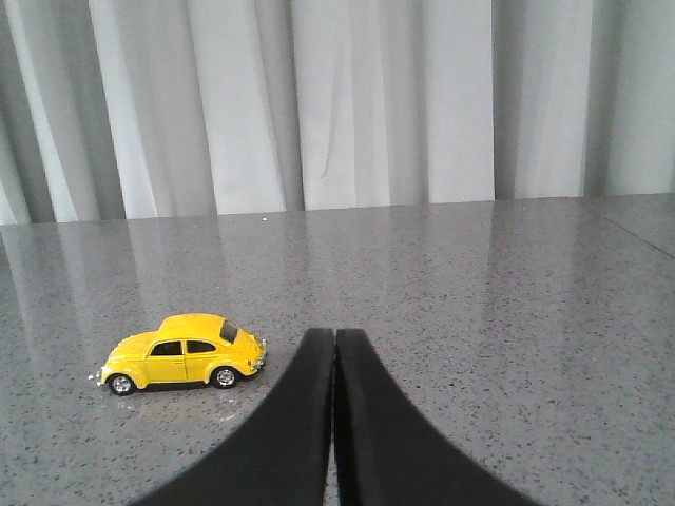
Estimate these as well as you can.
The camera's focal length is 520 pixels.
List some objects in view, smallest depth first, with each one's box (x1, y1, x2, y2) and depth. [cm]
1. yellow toy car: [100, 314, 266, 395], 34.6 cm
2. white curtain: [0, 0, 675, 225], 71.0 cm

